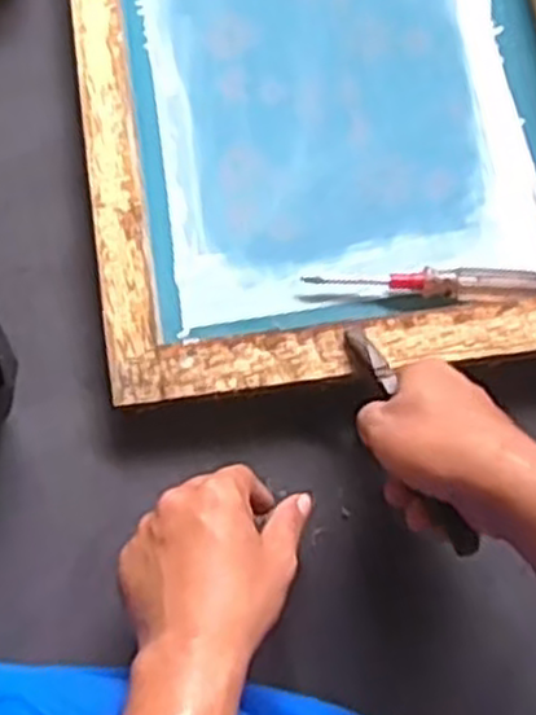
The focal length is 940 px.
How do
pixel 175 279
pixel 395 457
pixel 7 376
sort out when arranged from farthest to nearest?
pixel 175 279, pixel 7 376, pixel 395 457

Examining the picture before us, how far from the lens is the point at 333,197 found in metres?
0.672

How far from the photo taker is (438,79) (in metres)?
0.679

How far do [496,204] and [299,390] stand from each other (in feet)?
0.639

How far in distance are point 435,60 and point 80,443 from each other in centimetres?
37.8

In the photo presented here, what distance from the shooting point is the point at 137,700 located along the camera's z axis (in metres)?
0.493

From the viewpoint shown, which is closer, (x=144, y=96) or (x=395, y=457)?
(x=395, y=457)

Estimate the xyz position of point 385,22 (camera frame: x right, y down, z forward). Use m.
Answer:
(0.089, -0.252, 0.686)

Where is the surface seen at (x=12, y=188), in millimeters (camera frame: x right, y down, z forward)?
(-191, -125, 677)

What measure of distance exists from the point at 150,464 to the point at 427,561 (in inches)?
7.49

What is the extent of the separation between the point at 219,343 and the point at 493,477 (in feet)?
0.691

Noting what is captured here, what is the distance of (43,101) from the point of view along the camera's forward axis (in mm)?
689

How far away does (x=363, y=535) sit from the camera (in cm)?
63.4

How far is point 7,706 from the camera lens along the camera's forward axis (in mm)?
498

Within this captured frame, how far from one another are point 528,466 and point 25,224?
393 millimetres

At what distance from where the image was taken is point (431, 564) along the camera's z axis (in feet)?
2.079

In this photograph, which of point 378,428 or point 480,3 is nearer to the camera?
point 378,428

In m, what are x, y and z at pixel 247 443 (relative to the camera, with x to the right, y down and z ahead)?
(-0.014, 0.056, 0.639)

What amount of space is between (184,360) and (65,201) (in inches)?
6.44

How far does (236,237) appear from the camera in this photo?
66.6 cm

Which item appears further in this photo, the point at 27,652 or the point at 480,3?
the point at 480,3

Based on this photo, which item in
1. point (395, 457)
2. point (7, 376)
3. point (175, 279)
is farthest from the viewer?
point (175, 279)

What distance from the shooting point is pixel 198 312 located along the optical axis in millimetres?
658
